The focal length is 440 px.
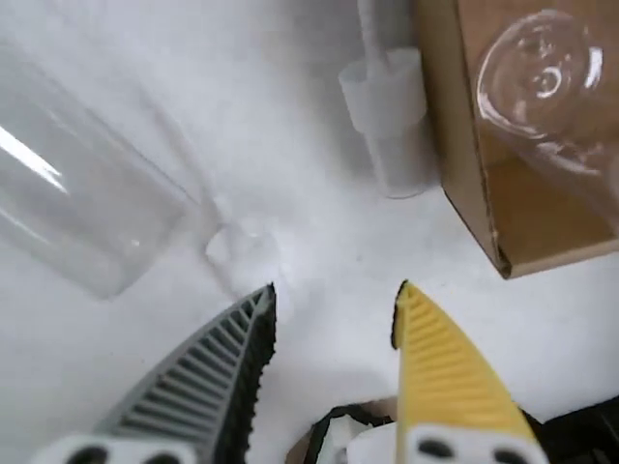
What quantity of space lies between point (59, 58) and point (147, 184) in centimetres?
4.5

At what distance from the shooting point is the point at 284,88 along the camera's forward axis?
0.139 m

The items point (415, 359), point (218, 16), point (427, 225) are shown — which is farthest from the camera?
point (427, 225)

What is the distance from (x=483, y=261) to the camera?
17.3 cm

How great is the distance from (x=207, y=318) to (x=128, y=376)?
0.161ft

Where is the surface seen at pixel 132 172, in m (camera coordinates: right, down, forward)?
(-0.060, -0.021, 0.149)

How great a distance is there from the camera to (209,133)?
14.5cm

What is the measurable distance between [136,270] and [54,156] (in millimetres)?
49

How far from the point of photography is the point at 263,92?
139mm

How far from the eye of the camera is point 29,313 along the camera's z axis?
0.573ft

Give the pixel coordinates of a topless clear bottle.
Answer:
(78,214)

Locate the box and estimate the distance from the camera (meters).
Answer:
(464, 145), 0.109 meters

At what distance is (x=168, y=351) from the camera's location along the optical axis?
18.7 centimetres

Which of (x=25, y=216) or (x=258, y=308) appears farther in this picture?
(x=25, y=216)

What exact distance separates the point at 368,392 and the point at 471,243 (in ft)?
0.289

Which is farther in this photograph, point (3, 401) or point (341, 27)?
point (3, 401)

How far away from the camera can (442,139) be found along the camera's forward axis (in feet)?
0.426

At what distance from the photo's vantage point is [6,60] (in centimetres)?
13.1

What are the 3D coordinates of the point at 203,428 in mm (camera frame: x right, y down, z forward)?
(-20, 36, 82)
